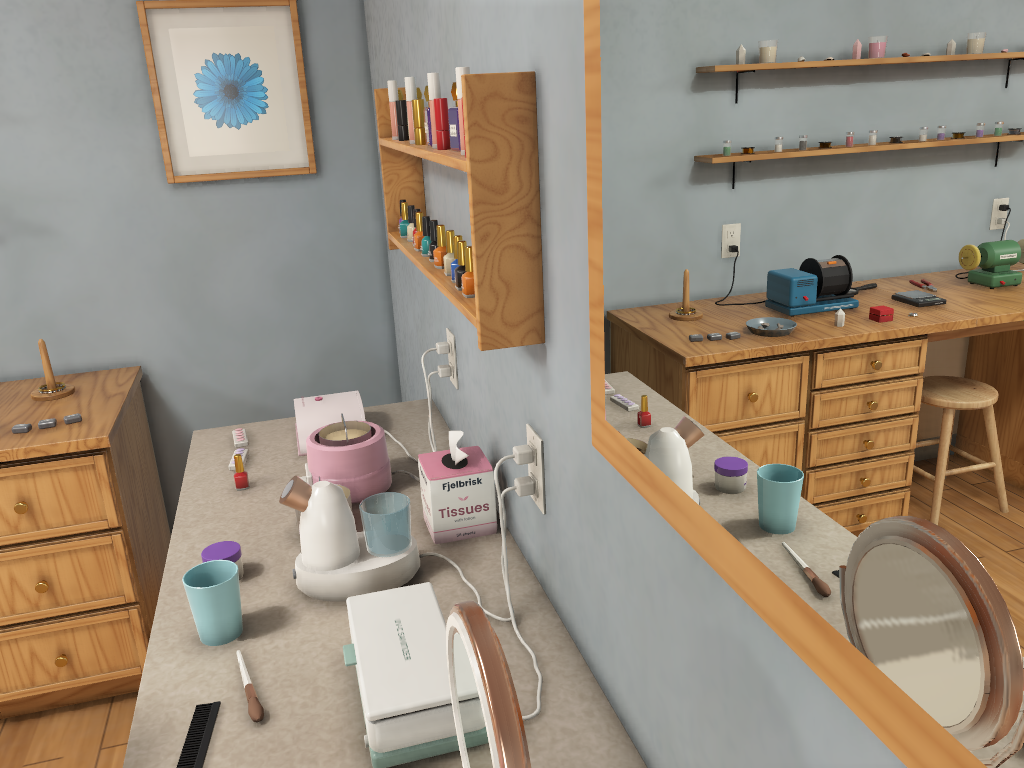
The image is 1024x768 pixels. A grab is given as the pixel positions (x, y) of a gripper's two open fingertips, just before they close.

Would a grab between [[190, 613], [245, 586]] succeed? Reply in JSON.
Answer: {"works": true}

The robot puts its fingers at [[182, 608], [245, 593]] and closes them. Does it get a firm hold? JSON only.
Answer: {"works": true}

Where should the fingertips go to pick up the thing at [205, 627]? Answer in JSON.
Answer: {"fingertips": [[186, 610], [246, 592]]}

